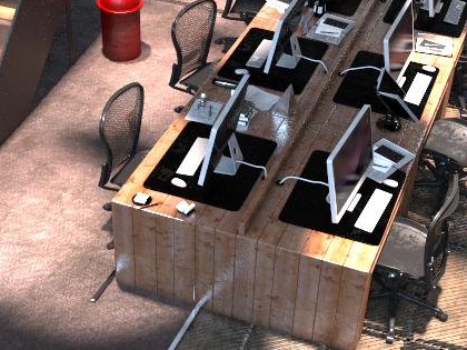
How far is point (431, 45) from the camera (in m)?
8.22
